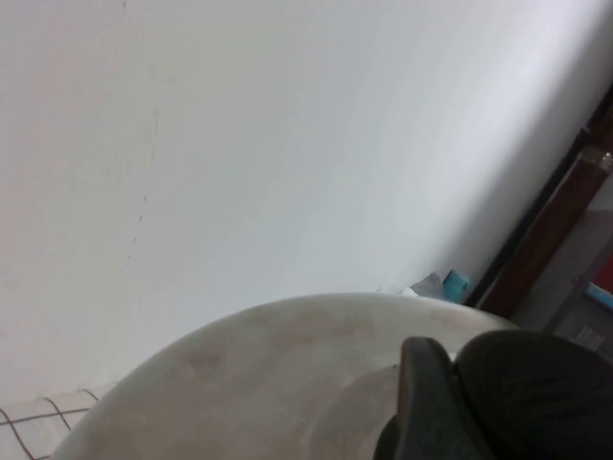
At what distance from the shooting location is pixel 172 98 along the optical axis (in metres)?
0.464

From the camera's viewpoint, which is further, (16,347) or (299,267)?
(299,267)

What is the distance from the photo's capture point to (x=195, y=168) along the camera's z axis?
1.741ft

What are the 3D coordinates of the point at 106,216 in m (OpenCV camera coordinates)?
(-0.162, -0.018, 0.482)

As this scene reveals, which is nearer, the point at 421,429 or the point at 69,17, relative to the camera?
the point at 421,429

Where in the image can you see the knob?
[536,393]

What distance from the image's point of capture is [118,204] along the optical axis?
1.585 ft

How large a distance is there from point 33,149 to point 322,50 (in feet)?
0.976

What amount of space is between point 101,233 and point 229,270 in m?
0.210

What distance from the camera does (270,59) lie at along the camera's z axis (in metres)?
0.525

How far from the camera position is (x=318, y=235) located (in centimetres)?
79.5

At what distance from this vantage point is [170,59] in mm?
443

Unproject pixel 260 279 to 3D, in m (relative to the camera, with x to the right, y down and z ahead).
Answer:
(-0.055, 0.053, 0.742)

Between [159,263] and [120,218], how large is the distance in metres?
0.092

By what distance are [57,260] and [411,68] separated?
48.6 centimetres

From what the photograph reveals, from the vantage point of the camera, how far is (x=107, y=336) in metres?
0.586

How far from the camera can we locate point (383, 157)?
81.6cm

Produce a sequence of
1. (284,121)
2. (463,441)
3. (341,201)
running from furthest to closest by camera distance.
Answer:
(341,201), (284,121), (463,441)
